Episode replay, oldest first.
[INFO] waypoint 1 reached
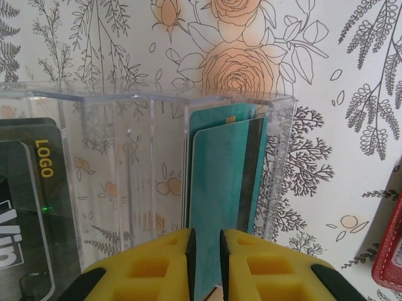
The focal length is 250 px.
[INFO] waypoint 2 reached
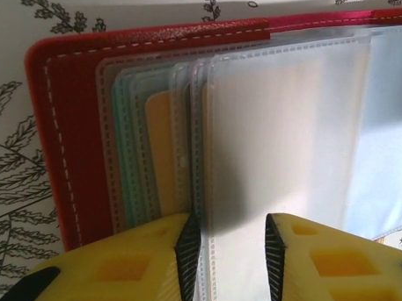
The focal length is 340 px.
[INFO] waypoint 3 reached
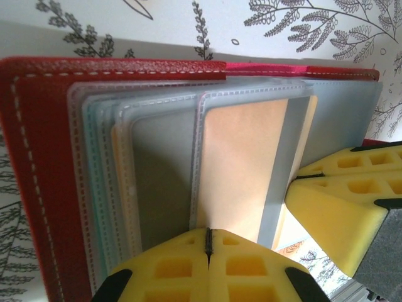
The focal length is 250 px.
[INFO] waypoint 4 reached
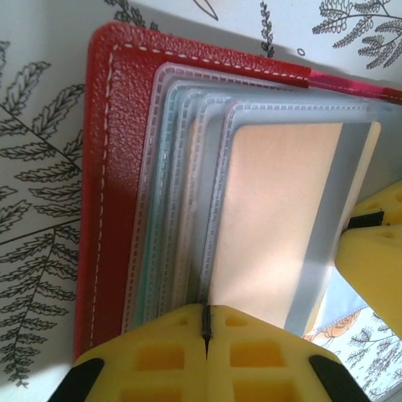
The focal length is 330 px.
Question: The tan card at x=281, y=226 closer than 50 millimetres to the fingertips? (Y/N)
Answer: Y

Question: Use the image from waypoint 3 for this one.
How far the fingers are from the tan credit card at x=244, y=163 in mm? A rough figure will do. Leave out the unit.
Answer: 33

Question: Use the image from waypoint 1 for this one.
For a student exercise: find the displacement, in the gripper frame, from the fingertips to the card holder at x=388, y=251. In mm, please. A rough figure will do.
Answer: right by 83, down by 17, forward by 10

